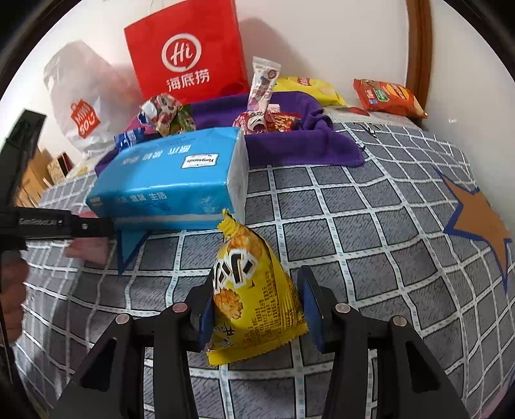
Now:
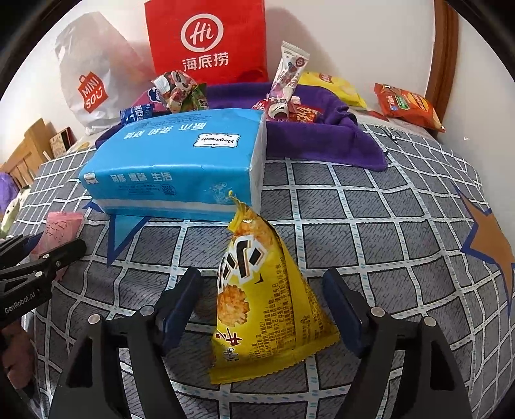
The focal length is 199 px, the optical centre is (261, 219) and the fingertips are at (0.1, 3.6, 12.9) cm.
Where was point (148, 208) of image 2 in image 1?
[149, 222]
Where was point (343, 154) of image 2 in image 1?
[320, 156]
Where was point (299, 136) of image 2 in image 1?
[277, 145]
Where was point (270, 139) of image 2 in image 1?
[251, 151]
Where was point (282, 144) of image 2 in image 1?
[262, 154]
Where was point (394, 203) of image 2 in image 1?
[371, 195]
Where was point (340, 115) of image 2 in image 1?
[314, 119]
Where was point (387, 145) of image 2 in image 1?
[365, 140]
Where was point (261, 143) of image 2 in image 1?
[240, 157]
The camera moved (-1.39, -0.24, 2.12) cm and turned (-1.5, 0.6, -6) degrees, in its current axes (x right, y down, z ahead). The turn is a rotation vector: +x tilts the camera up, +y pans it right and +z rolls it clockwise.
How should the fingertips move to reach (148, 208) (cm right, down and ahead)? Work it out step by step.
Match in image 1: (149, 222)
Lens distortion: too large to triangulate
Estimated depth: about 13.8 cm
Right of the camera: about -8.8 cm
Down from the camera: about -0.9 cm
From the fingertips = (right, down, depth) - fingertips = (-8.8, -0.9, 13.8) - (0.1, 3.6, 12.9) = (-8.9, -4.5, 0.9) cm
Would the fingertips close on that exact spot? no
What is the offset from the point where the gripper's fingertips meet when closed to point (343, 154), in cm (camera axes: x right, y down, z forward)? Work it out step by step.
Match in image 1: (320, 156)
Lens distortion: too large to triangulate
Estimated depth: about 18.4 cm
Right of the camera: about 8.4 cm
Down from the camera: about -6.6 cm
From the fingertips = (right, down, depth) - fingertips = (8.4, -6.6, 18.4) - (0.1, 3.6, 12.9) = (8.3, -10.2, 5.5) cm
Would the fingertips close on that exact spot? no
